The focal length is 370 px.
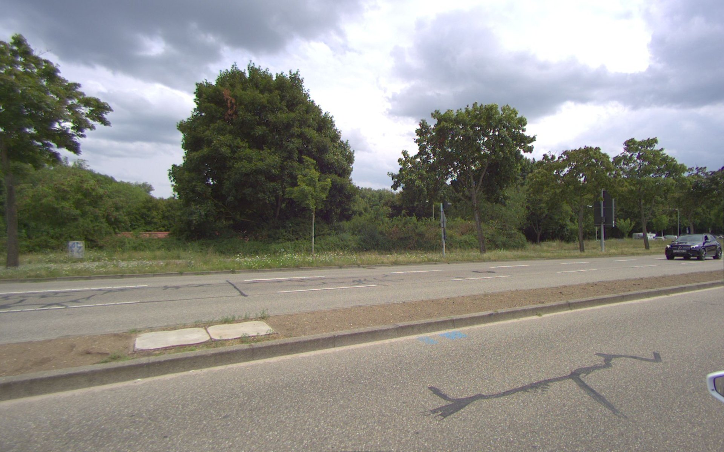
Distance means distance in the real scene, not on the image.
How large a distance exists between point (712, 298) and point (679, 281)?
163 cm

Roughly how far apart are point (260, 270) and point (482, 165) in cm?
1704

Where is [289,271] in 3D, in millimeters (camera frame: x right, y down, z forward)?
(-2985, 1641, 14762)

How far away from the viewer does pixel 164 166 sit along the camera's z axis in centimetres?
2397

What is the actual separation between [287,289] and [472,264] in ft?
38.0

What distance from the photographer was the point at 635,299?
8029 mm

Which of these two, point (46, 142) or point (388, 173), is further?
point (388, 173)

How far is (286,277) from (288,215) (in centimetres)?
1373

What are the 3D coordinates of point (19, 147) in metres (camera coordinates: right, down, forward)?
(-13.59, -3.07, 14.60)

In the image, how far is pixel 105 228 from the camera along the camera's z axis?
2262cm

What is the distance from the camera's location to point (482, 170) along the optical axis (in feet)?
84.8

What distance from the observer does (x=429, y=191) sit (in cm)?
2708

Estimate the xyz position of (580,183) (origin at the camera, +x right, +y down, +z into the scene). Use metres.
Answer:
(17.36, -3.48, 29.91)

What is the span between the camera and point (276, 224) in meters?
27.0

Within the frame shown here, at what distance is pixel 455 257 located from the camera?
2223 centimetres

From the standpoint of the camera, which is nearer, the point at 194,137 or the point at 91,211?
the point at 91,211

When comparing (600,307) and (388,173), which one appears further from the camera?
(388,173)

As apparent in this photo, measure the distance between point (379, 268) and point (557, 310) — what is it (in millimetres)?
9713

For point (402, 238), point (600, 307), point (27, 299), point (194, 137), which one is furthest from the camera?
point (402, 238)

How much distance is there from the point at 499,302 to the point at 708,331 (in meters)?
2.96

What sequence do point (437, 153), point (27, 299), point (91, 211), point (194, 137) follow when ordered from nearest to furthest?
point (27, 299)
point (91, 211)
point (194, 137)
point (437, 153)

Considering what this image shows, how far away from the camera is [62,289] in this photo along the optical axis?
9.60 metres

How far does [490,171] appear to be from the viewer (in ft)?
86.1
